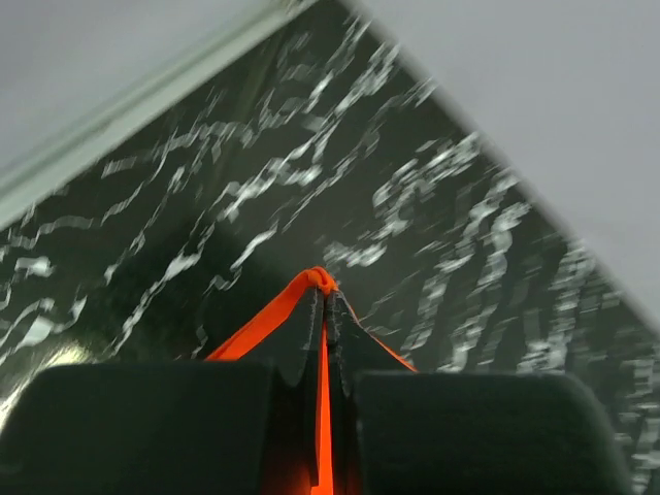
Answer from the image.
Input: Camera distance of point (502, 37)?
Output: 17.7 inches.
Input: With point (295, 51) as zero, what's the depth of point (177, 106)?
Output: -3.2 inches.
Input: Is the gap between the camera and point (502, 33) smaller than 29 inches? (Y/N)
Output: Y.
